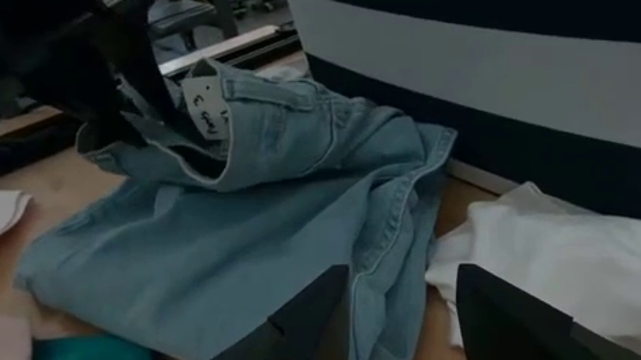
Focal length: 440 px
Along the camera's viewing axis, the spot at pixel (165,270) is 29.5 cm out.
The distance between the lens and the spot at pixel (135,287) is 29.1 cm.
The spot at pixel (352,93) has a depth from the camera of 44.4 cm.
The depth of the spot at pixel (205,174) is 30.0 cm.
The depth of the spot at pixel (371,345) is 23.2 cm.
